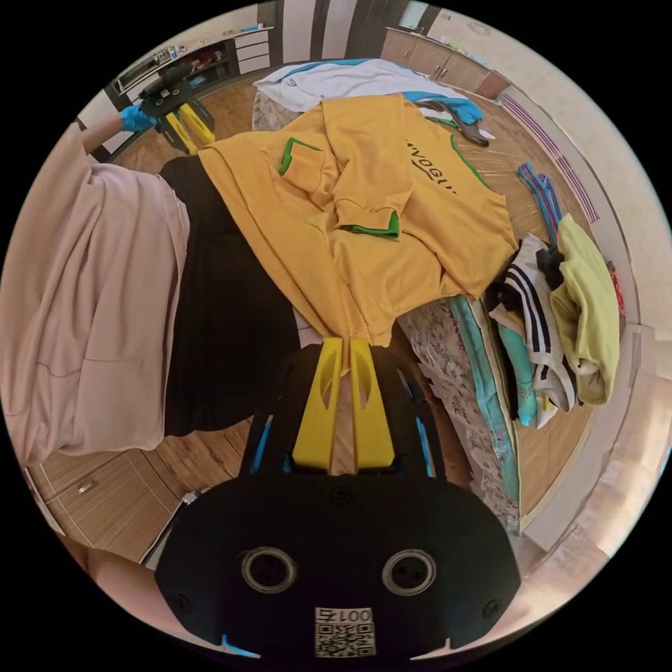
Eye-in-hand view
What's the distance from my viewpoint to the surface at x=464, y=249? roughly 305 mm
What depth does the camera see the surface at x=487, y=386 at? roughly 391 mm
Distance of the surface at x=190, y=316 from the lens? roughly 174 mm
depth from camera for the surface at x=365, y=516 roughly 39 mm
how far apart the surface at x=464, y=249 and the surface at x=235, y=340 roughly 409 mm
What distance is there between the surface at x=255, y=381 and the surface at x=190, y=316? roughly 104 mm
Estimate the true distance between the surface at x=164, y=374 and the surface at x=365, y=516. roughly 235 mm
